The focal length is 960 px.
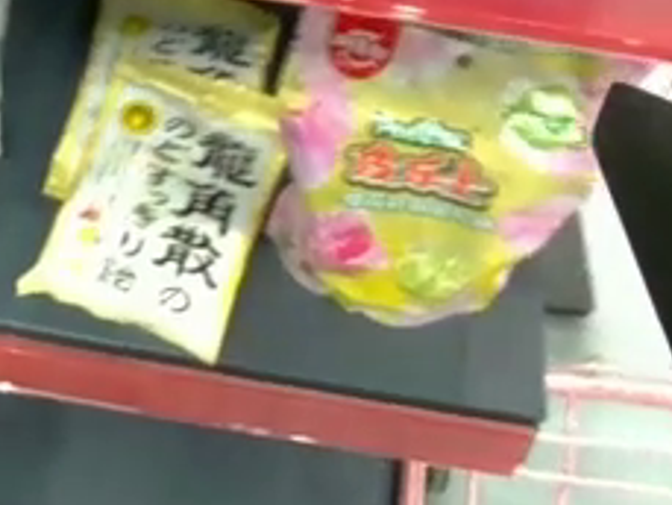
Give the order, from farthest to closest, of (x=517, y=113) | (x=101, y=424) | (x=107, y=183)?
(x=101, y=424), (x=107, y=183), (x=517, y=113)

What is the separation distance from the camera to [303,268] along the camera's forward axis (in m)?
0.634

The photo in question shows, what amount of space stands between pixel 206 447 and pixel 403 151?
0.549 metres

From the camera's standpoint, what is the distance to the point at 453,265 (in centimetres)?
59.6

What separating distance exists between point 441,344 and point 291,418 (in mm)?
107

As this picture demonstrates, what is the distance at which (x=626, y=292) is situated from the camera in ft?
4.183

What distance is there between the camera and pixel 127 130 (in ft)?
2.084

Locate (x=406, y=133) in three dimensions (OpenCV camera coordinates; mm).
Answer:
(36, -64, 530)

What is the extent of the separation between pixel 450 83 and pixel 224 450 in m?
0.585

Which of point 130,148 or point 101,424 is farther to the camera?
point 101,424

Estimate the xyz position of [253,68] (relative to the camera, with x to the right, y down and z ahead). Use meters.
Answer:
(-0.060, -0.132, 0.692)

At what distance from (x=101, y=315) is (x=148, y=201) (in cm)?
8.0

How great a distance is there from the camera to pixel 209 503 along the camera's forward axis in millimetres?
975

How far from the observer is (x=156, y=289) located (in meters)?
0.604

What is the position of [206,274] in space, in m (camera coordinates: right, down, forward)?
(-0.083, 0.014, 0.615)

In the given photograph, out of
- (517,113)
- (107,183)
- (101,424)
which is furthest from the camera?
(101,424)

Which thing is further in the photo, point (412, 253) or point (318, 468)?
point (318, 468)

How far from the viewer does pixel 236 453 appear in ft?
3.271

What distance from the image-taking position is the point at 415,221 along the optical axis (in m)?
0.572

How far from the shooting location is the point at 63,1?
703 millimetres

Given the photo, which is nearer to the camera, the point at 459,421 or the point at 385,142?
the point at 385,142

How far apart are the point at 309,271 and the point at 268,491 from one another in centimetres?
42.8

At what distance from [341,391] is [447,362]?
7.1cm
